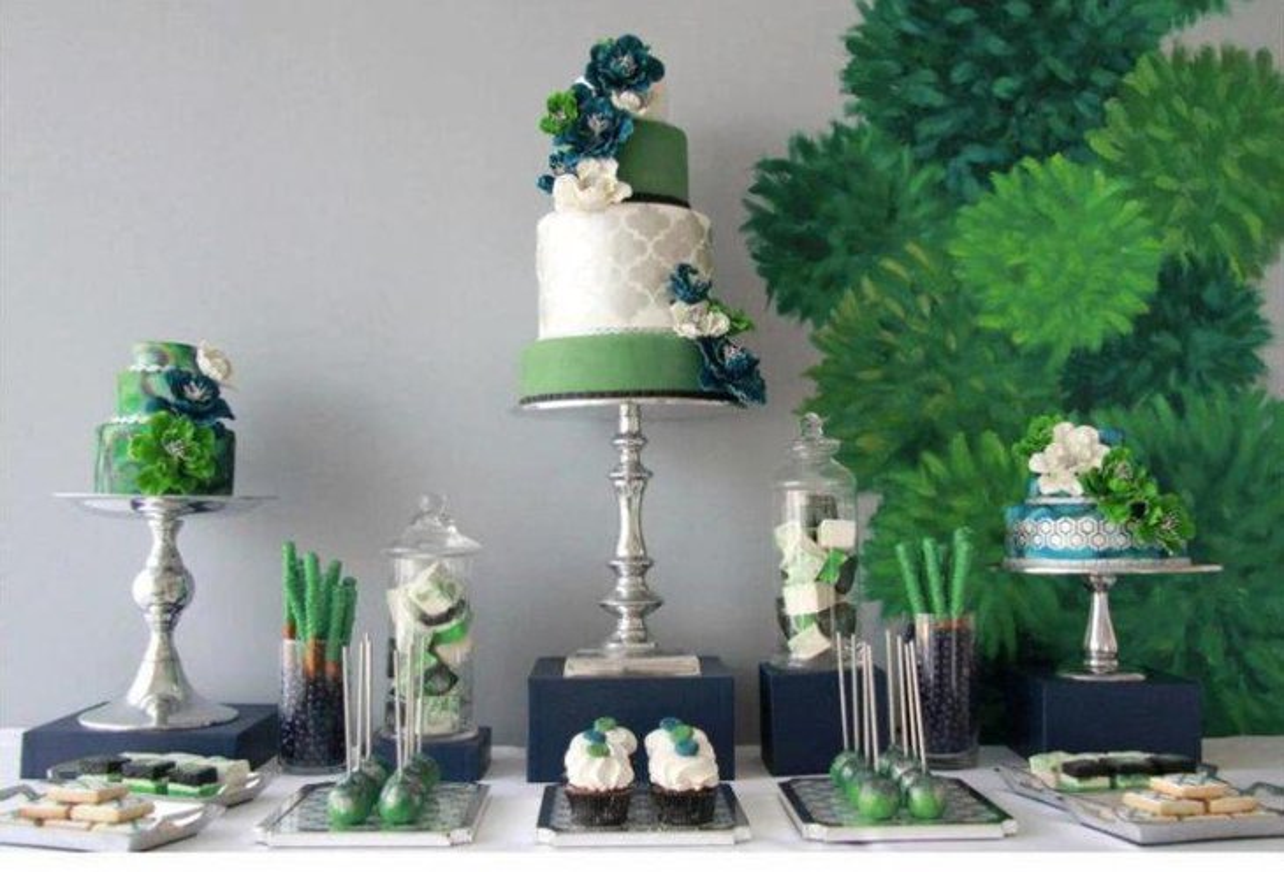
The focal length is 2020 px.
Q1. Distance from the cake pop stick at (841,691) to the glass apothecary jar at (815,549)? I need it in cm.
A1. ~19.2 centimeters

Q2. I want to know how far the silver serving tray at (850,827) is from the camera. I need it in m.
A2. ~1.905 meters

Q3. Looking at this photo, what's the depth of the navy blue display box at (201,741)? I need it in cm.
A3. ~214.7 centimeters

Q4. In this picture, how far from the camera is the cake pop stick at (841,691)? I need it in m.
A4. ~2.134 meters

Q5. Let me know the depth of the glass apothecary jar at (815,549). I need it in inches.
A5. ~89.0 inches

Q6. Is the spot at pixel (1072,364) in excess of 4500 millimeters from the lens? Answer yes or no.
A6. No

